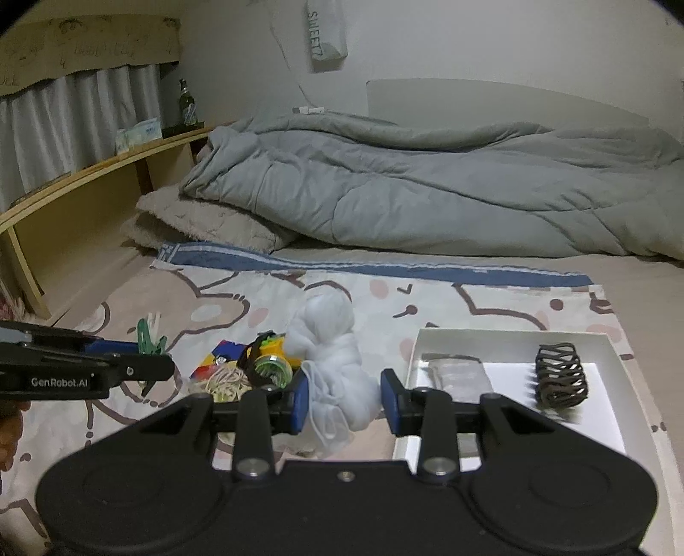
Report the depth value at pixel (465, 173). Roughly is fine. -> About 67 cm.
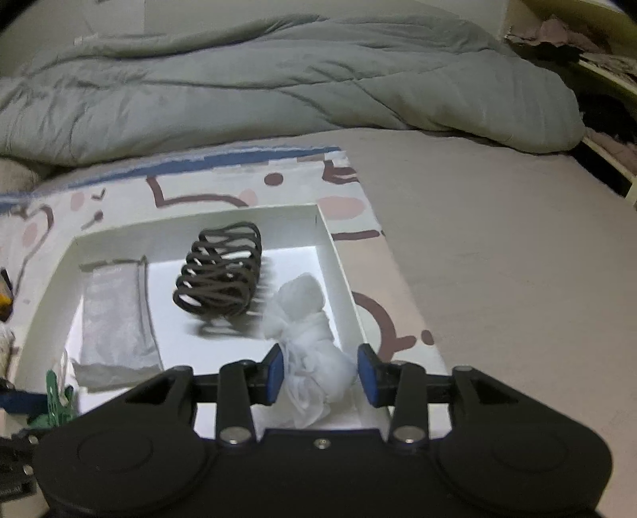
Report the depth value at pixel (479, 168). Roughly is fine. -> About 49 cm.
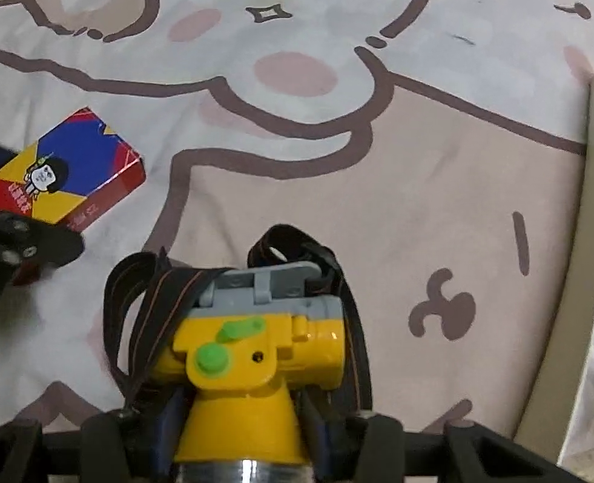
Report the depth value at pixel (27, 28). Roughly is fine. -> About 28 cm.
